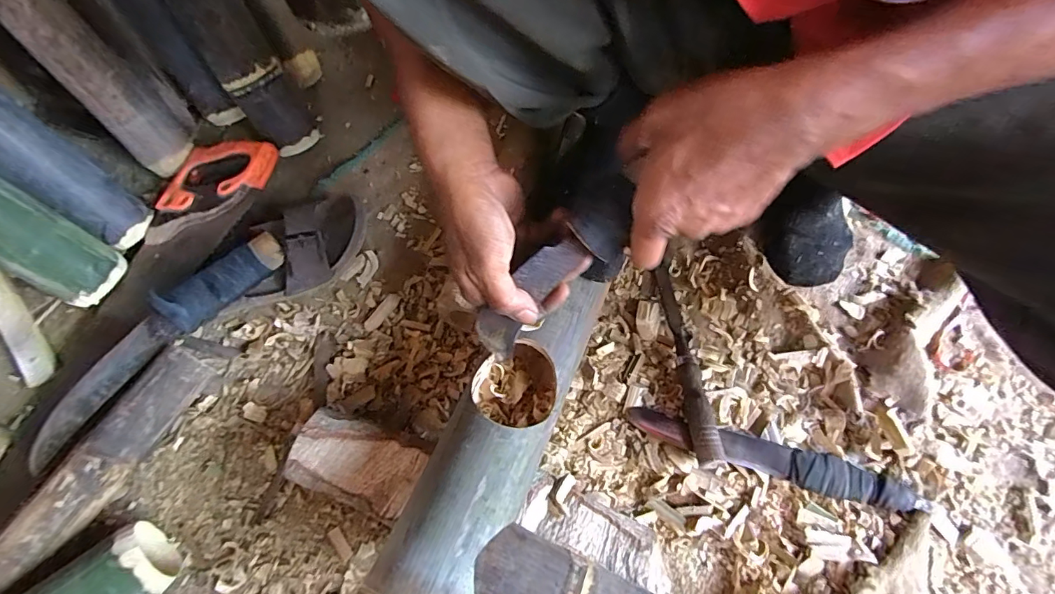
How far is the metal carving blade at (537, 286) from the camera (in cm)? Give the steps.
Edges: (575, 239), (484, 347)
Real span parallel to the image plane: about 11.3 cm
Span in the image = sqrt((575 - 484)^2 + (347 - 239)^2) = 141 px
Focal length: about 460 px
Depth = focal length * real span / span in the image = 460 * 11.3 / 141 = 36.9 cm
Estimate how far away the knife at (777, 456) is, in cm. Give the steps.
Edges: (627, 407), (929, 509)
Real span parallel to the image plane: about 30.8 cm
Span in the image = sqrt((929 - 627)^2 + (509 - 407)^2) = 319 px
Depth = focal length * real span / span in the image = 460 * 30.8 / 319 = 44.4 cm
